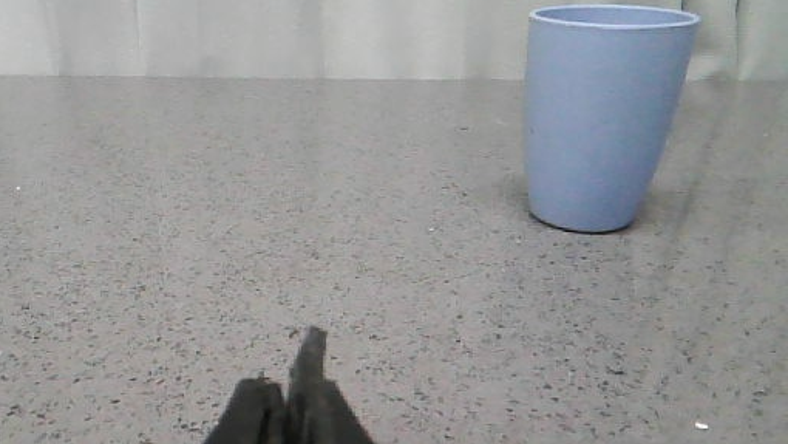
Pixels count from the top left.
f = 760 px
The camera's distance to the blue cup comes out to thirty-five centimetres.
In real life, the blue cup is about twelve centimetres long.
